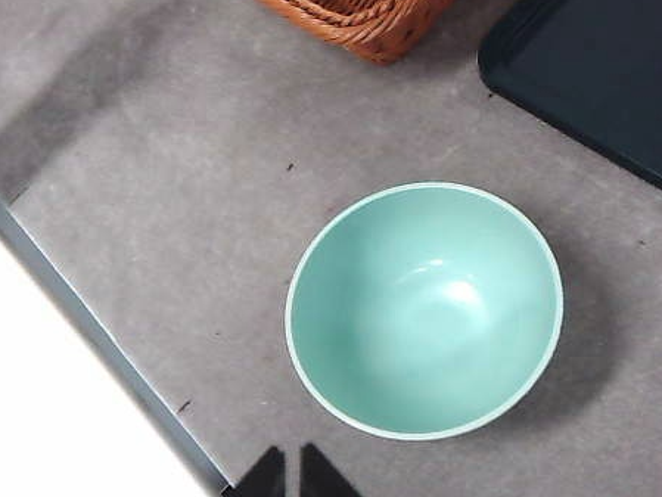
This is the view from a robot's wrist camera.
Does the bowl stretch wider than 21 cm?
no
